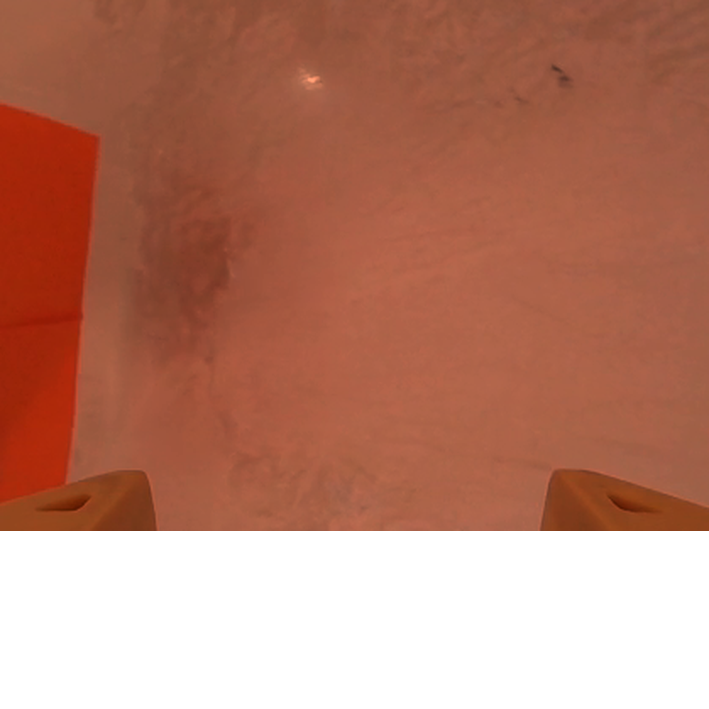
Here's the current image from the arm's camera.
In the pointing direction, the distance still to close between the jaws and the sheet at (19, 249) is 19.6 cm.
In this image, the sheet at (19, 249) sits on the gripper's left.
